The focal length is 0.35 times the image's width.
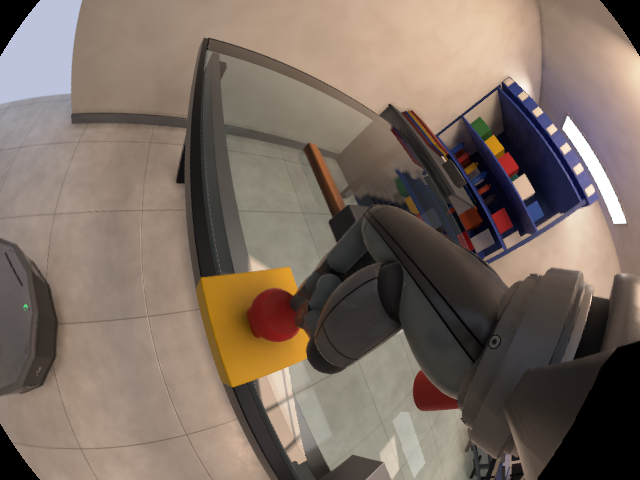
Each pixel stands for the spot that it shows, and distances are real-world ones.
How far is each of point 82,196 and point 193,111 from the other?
3.455ft

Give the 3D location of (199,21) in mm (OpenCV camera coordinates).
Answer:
(-665, -1206, 663)

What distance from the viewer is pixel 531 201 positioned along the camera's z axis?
2568mm

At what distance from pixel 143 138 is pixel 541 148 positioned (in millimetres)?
3999

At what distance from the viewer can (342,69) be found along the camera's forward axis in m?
1.331

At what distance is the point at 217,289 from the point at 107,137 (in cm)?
160.5

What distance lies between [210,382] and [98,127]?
1.720 m

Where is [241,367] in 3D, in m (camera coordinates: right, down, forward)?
(-0.073, 0.119, 0.175)

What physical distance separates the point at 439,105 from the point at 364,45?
130.2 cm

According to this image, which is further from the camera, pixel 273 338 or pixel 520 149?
pixel 520 149

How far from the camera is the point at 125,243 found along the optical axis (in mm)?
781

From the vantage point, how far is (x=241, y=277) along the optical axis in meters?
0.221

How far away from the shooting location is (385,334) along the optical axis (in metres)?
0.086

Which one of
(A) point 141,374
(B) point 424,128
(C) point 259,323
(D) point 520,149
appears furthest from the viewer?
(D) point 520,149

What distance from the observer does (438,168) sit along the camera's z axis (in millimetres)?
1537

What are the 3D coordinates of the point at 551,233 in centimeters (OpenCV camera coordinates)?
(408.8, -11.5, 239.1)

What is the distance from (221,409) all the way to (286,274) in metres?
0.936

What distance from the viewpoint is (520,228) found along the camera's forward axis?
9.079 ft

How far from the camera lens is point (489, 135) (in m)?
2.316

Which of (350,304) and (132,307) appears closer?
(350,304)

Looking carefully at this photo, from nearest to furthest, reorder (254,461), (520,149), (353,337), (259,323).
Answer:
(353,337) < (259,323) < (254,461) < (520,149)

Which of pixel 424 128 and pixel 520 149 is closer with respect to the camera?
pixel 424 128

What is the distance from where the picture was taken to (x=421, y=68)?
1.425 metres
